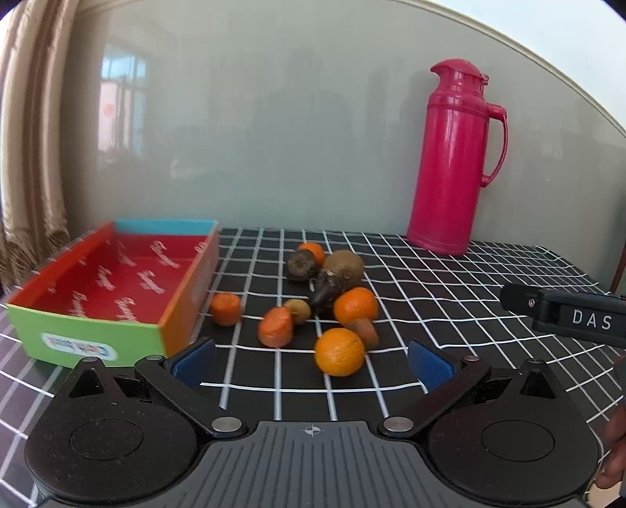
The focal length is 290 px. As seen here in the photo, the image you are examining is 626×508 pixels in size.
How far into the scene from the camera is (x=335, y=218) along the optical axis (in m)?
0.584

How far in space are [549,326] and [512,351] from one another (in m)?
0.209

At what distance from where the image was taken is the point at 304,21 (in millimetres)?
412

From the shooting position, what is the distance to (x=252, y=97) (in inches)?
18.55

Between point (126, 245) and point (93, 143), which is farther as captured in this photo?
point (93, 143)

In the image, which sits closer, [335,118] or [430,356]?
[430,356]

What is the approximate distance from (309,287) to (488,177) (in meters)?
0.405

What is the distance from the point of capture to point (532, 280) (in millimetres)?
436

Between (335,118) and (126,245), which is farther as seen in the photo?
(335,118)

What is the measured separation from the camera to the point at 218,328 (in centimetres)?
26.1

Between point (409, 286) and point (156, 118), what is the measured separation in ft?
1.801

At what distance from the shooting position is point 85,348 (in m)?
0.160

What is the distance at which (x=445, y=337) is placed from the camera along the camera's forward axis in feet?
0.908

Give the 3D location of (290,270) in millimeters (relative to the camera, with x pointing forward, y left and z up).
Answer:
(354, 27, 0)

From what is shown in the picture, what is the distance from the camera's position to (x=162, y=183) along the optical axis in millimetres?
515

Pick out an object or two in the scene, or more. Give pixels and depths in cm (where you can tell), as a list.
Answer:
- tall pink thermos (456, 156): 44.8 cm
- kiwi (344, 266): 33.0 cm
- curtain (31, 156)

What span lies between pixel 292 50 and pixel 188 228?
388 millimetres

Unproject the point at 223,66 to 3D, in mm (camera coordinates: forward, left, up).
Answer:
(437, 171, 387)
